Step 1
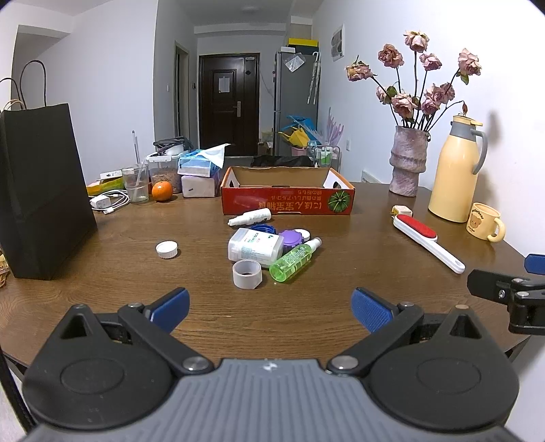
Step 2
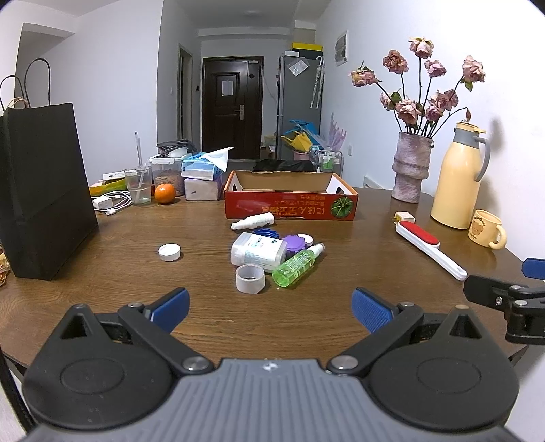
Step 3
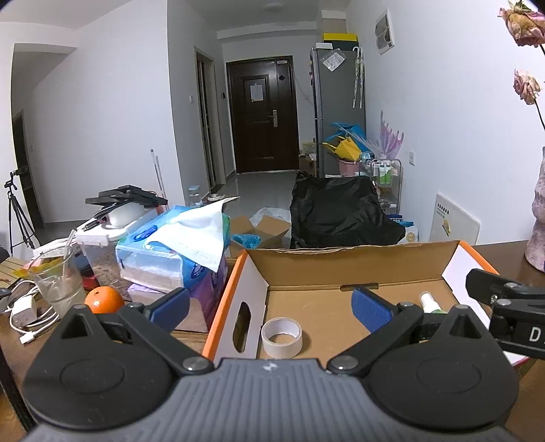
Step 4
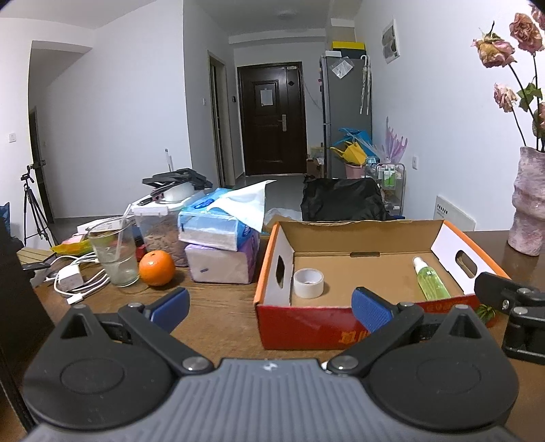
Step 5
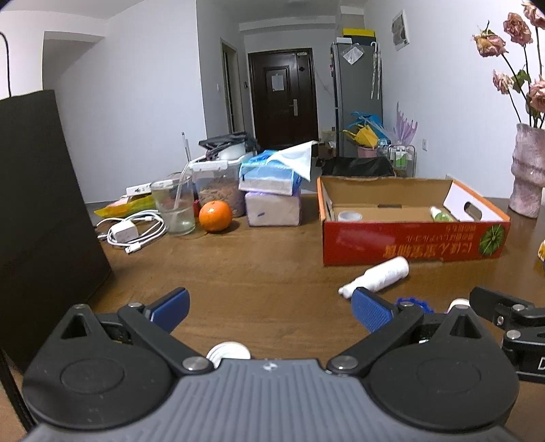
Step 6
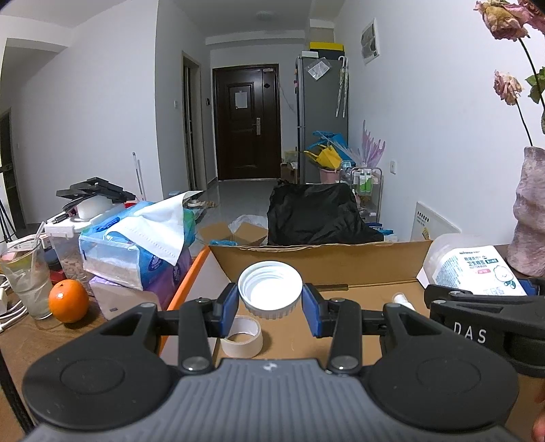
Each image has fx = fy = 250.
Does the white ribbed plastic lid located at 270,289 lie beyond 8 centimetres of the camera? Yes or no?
Yes.
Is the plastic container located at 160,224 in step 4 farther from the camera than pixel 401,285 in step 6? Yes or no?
Yes.
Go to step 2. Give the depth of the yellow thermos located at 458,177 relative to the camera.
57.7 centimetres.
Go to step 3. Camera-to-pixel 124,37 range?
184.4 centimetres.
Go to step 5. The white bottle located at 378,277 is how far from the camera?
28.6 centimetres.
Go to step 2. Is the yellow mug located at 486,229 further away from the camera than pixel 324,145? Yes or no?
No.
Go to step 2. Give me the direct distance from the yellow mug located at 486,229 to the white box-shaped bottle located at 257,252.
61.9 centimetres.
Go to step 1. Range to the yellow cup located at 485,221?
51.1 centimetres.
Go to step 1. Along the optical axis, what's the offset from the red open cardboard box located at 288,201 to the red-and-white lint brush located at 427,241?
-13.5 centimetres.
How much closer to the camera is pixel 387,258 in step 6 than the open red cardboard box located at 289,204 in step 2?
28.2 centimetres.
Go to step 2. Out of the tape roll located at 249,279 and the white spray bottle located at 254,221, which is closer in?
The tape roll.
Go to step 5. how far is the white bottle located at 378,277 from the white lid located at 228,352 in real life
19.2 centimetres.
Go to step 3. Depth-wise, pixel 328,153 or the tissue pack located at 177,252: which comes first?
The tissue pack located at 177,252.
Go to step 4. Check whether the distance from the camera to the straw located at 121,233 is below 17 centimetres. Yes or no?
No.
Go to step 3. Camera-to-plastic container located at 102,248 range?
30.7 centimetres.
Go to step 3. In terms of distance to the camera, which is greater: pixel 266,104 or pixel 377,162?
Pixel 266,104.
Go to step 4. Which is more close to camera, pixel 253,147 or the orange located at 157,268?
The orange located at 157,268.
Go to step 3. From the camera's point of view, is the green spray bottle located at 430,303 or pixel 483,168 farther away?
Pixel 483,168.
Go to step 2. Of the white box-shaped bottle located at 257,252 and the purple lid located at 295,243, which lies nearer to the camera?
The white box-shaped bottle.
